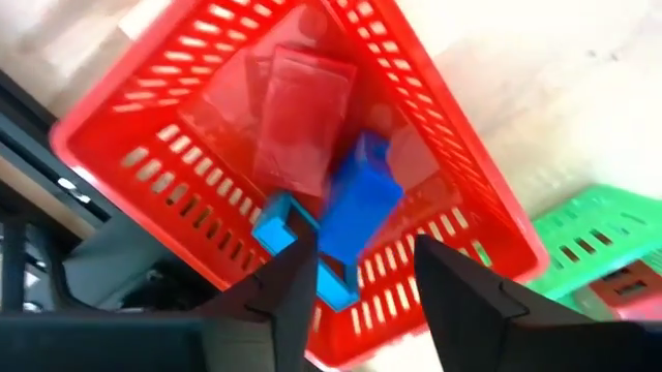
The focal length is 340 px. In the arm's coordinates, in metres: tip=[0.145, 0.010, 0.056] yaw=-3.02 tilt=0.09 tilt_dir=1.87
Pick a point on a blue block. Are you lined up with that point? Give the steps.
Blue block: pixel (357, 208)
Going straight down, the gripper lands at: (360, 221)
Error right in the picture ≈ -0.001 m
Error up in the picture ≈ 0.005 m
Picture right, in the arm's axes = (cos(yaw), sin(yaw)) = (cos(-3.02), sin(-3.02)) = (-0.993, -0.121)
Picture up, in the arm's axes = (-sin(yaw), cos(yaw)) = (0.121, -0.993)
Move = error right · picture right + error up · picture up = -0.001 · (-0.993, -0.121) + 0.005 · (0.121, -0.993) = (0.002, -0.005) m
Goal = tip + move = (0.145, 0.010) + (0.002, -0.005) = (0.147, 0.005) m
Length of the move = √(0.002² + (-0.005)²) = 0.005 m
Lined up (within 0.02 m)? 0.005 < 0.02, so yes
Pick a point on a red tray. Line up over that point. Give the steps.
Red tray: pixel (167, 146)
Going straight down, the gripper lands at: (360, 221)
Error right in the picture ≈ -0.083 m
Error up in the picture ≈ 0.019 m
Picture right, in the arm's axes = (cos(yaw), sin(yaw)) = (cos(-3.02), sin(-3.02)) = (-0.993, -0.121)
Picture up, in the arm's axes = (-sin(yaw), cos(yaw)) = (0.121, -0.993)
Move = error right · picture right + error up · picture up = -0.083 · (-0.993, -0.121) + 0.019 · (0.121, -0.993) = (0.085, -0.009) m
Goal = tip + move = (0.145, 0.010) + (0.085, -0.009) = (0.230, 0.001) m
Length of the move = √(0.085² + (-0.009)²) = 0.085 m
Already lined up (within 0.02 m)? 0.085 ≥ 0.02, so no
